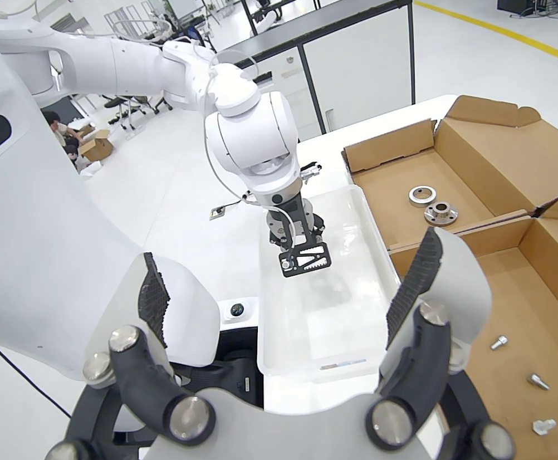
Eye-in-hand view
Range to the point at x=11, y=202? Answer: 28.7 centimetres
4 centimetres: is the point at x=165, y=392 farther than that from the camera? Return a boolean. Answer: True
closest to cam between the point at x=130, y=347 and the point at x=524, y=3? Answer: The point at x=130, y=347
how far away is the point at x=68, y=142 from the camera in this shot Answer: 396.8 centimetres
